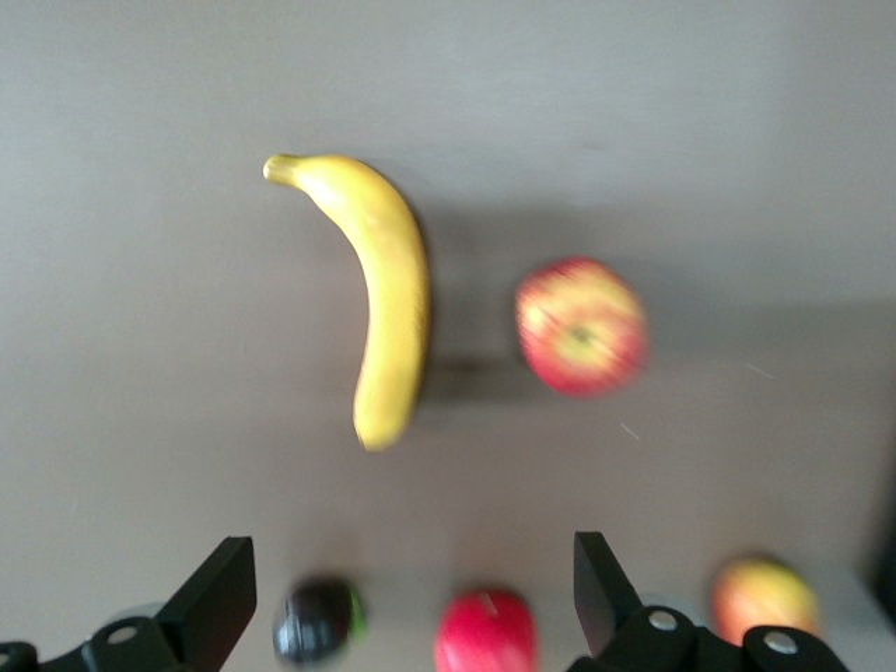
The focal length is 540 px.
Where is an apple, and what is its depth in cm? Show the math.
Location: (580, 315)
Opposite edges: (521, 347), (642, 306)
Size in the image = sqrt((642 - 521)^2 + (347 - 306)^2) = 128 px
Actual size: about 6.8 cm
Distance = focal length * actual size / size in the image = 540 * 6.8 / 128 = 28.7 cm
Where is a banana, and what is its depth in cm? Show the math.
Location: (353, 195)
Opposite edges: (324, 156), (414, 404)
Size in the image = sqrt((414 - 324)^2 + (404 - 156)^2) = 264 px
Actual size: about 16.2 cm
Distance = focal length * actual size / size in the image = 540 * 16.2 / 264 = 33.1 cm
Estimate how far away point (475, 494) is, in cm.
39.2
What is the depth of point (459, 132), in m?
0.310
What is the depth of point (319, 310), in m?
0.356
